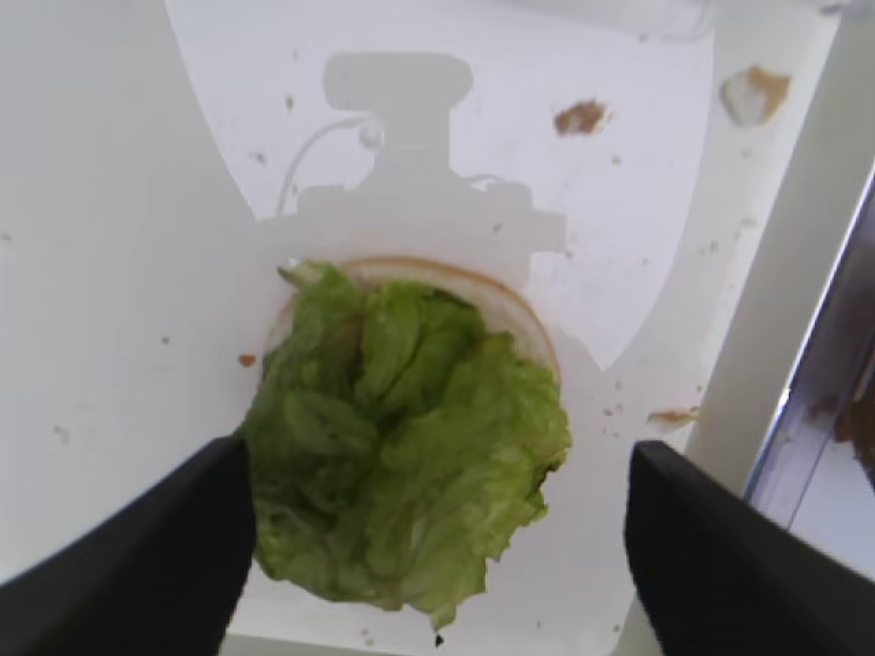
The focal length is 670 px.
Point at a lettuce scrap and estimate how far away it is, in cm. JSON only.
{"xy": [405, 438], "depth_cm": 16.1}
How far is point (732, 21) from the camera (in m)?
0.179
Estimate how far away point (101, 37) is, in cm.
17.3
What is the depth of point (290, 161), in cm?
18.5
